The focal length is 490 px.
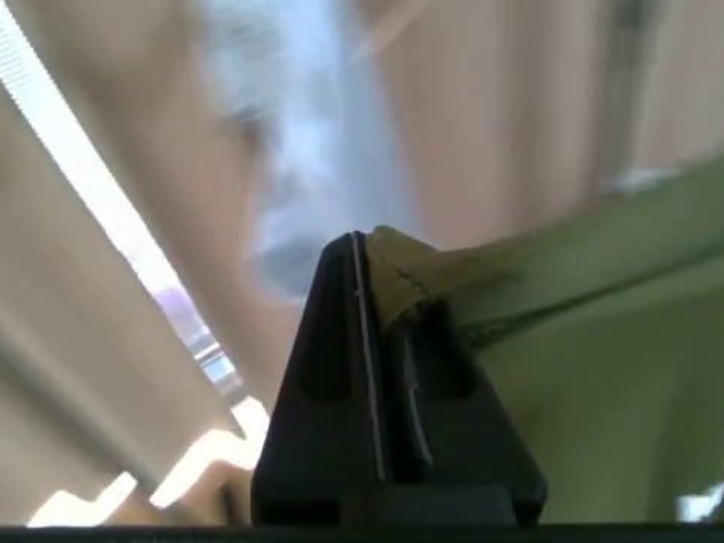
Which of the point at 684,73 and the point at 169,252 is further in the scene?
the point at 684,73

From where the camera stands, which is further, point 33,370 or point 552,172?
point 552,172

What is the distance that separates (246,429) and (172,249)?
1.652 feet

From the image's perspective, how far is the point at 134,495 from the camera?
104.2cm

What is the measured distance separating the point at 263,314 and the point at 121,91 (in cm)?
45.6

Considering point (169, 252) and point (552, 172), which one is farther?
point (552, 172)

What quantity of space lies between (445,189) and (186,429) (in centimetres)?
73.0

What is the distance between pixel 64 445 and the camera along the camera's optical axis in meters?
0.91

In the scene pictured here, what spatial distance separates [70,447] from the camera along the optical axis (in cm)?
92.2

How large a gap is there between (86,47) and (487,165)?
0.66 meters

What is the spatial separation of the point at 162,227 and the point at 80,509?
739mm

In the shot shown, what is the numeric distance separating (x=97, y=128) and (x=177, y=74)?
125 mm

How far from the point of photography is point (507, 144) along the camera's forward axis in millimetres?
890

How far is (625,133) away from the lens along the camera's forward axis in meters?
0.97

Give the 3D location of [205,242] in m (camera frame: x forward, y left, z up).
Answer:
(0.773, 0.255, 0.048)

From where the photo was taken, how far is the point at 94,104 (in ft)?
1.94

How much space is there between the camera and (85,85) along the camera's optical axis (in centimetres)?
57.5

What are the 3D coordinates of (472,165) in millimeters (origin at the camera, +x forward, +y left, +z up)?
(888, -195, 191)

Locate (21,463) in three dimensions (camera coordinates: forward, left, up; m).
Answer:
(0.899, 0.666, -0.377)

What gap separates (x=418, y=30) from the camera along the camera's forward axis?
2.342 ft

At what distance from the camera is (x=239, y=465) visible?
1.06 m
